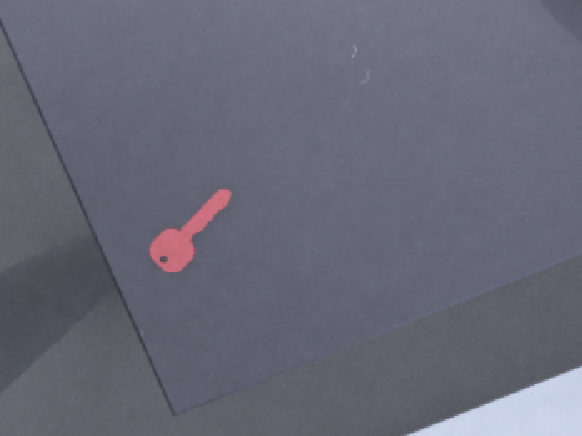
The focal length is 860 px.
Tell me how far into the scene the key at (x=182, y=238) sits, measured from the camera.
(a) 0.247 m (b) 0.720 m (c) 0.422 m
(c) 0.422 m
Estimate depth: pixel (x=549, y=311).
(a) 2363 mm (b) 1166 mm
(b) 1166 mm
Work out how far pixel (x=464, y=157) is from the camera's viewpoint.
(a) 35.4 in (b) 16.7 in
(b) 16.7 in
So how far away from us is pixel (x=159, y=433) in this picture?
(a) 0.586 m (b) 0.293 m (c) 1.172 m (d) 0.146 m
(c) 1.172 m
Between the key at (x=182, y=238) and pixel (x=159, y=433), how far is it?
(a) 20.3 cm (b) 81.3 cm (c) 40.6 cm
(b) 81.3 cm
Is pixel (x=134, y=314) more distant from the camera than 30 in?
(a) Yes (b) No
(b) No
